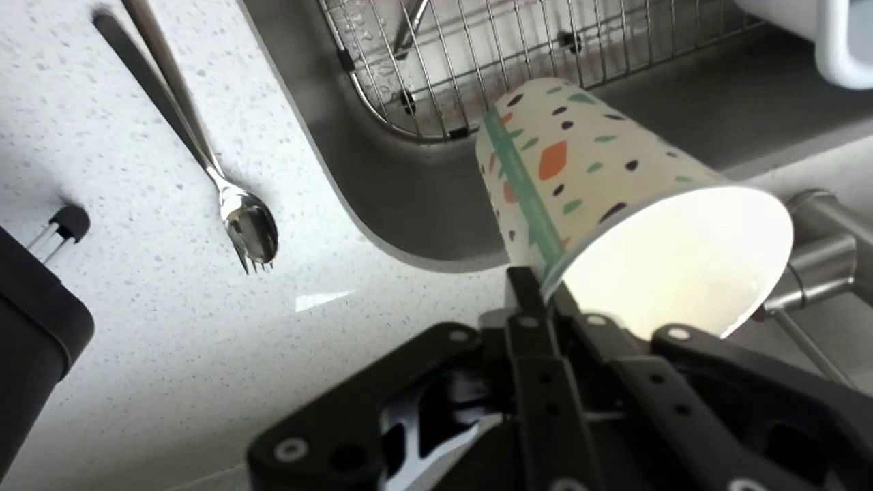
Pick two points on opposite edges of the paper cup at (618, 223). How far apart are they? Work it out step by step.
True size ≈ 12.6 cm
Endpoints: (476, 144), (759, 303)
Size in pixels = √((759 − 476)² + (303 − 144)²) = 325 px
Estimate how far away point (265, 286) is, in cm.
37.5
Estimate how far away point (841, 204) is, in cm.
41.5
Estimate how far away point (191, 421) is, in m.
0.43
